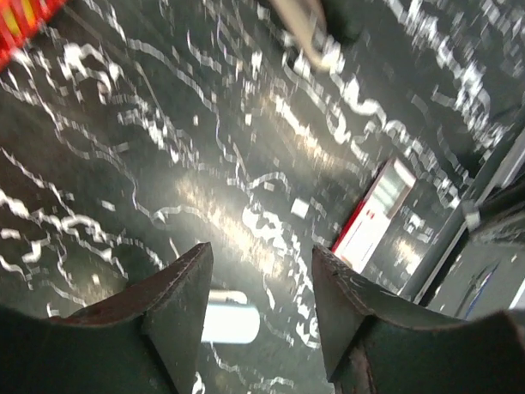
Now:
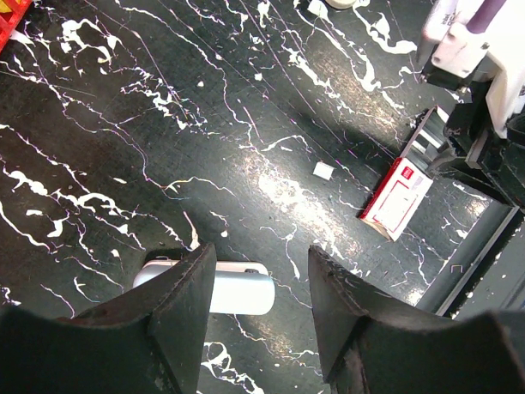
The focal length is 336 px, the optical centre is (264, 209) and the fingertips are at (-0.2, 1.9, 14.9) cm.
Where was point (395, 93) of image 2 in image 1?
[361, 146]
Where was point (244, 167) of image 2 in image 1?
[230, 200]
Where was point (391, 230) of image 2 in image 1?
[356, 264]
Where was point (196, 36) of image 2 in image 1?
[194, 77]
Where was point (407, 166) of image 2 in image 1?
[370, 209]
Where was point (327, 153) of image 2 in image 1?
[303, 193]
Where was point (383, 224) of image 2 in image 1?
[348, 259]
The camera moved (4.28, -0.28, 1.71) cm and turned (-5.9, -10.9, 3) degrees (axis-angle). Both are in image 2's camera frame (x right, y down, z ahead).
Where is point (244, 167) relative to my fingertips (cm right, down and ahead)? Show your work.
In image 1: (230, 200)
Lens distortion: small
Corrected for the turn = (230, 200) rotated by (5.9, 10.9, -3) degrees = (293, 165)
Disparity in x = 293 − 244 = 49 px
Pixels from centre = 293 − 264 = 29 px
Depth = (focal length × move right − pixels from centre × move ahead) / disparity = (336 × 4.28 − 29 × 1.71) / 49 = (1438.08 − 49.59) / 49 = 1388.49 / 49 = 28.3 cm
Right of the camera = (x − centre x) × depth / focal length = (244 − 264) × 28.3 / 336 = -1.7 cm
Down from the camera = (y − centre y) × depth / focal length = (167 − 209) × 28.3 / 336 = -3.5 cm
Offset = (right, down, depth) − fingertips = (-1.7, -3.5, 28.3) − (-0.2, 1.9, 14.9) = (-1.5, -5.4, 13.4) cm
Between the fingers? no
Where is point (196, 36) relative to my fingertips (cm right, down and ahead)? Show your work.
In image 1: (194, 77)
Lens distortion: small
Corrected for the turn = (194, 77) rotated by (5.9, 10.9, -3) degrees = (249, 41)
Disparity in x = 249 − 196 = 53 px
Pixels from centre = 249 − 264 = -15 px
Depth = (focal length × move right − pixels from centre × move ahead) / disparity = (336 × 4.28 − (-15) × 1.71) / 53 = (1438.08 − (-25.65)) / 53 = 1463.73 / 53 = 27.6 cm
Right of the camera ≈ -5.7 cm
Down from the camera ≈ -14.3 cm
Offset = (right, down, depth) − fingertips = (-5.7, -14.3, 27.6) − (-0.2, 1.9, 14.9) = (-5.5, -16.2, 12.7) cm
Between the fingers? no
